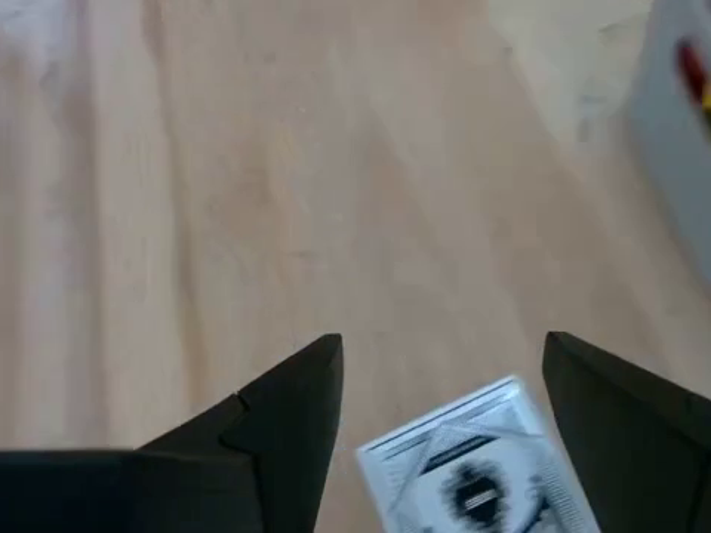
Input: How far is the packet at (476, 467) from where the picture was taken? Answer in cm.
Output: approximately 16.4 centimetres
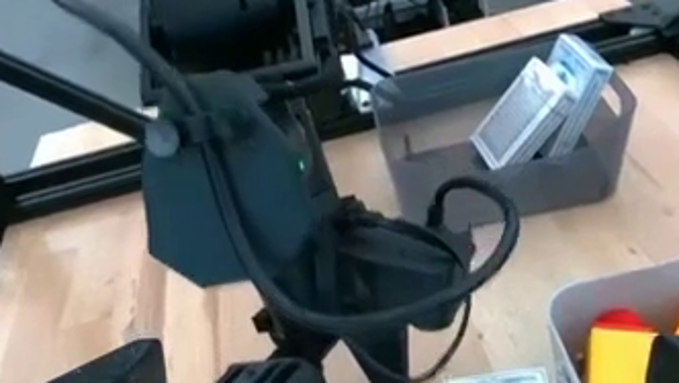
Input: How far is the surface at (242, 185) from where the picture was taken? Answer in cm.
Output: approximately 24.1 centimetres
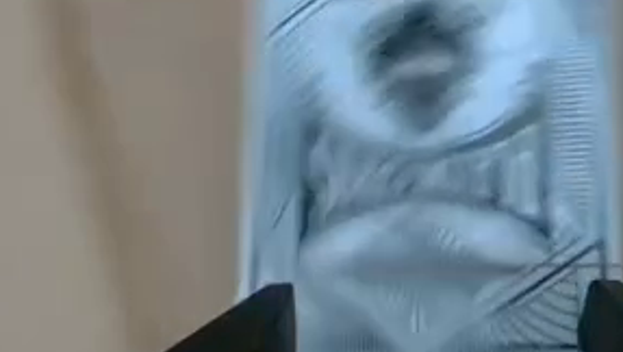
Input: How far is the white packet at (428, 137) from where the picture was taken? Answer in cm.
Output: approximately 11.7 centimetres
